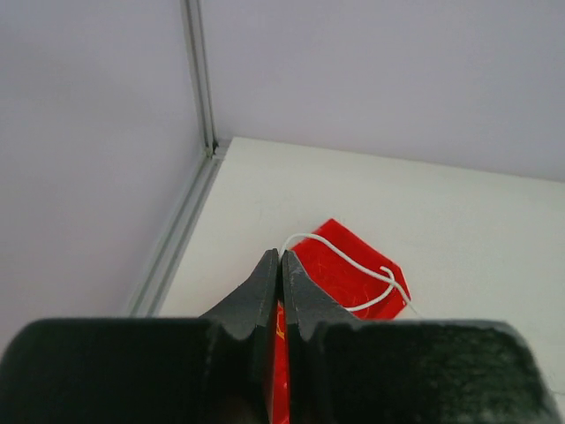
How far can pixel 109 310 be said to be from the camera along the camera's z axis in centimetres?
55.0

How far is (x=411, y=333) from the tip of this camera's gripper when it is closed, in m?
0.118

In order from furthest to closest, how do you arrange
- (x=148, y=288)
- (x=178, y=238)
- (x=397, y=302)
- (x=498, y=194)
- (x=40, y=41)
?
(x=498, y=194), (x=178, y=238), (x=148, y=288), (x=397, y=302), (x=40, y=41)

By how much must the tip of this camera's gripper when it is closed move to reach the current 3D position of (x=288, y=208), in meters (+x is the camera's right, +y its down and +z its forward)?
(0.009, -0.037, 0.562)

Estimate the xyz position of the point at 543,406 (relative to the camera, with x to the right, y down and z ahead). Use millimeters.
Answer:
(22, 16, 29)

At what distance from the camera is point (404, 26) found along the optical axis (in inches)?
24.43

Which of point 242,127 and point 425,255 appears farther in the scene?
point 242,127

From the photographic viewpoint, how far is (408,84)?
697 millimetres

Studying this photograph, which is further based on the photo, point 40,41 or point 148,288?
point 148,288

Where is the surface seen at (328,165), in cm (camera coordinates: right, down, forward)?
(10.2, -12.0, 80.5)

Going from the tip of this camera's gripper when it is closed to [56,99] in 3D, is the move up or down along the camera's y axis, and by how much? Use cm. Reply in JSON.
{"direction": "up", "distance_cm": 14.7}

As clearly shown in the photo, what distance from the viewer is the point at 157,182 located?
2.141ft

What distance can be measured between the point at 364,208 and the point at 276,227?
0.615ft

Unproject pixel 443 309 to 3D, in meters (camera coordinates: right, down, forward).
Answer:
(0.266, 0.154, 0.576)

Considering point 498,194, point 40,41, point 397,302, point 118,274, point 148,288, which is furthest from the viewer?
point 498,194

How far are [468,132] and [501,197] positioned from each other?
159 mm

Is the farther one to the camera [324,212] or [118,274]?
[324,212]

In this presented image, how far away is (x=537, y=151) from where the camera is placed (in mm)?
759

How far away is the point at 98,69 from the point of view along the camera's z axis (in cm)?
43.8

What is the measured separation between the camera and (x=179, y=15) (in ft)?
2.087

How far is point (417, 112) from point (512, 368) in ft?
2.604

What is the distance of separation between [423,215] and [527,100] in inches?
11.91

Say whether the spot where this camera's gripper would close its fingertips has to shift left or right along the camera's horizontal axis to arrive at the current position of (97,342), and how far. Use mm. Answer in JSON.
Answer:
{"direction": "left", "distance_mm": 16}

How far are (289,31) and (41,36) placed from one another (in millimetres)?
439

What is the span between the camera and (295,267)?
120mm

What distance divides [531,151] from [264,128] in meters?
0.608

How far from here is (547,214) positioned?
2.378ft
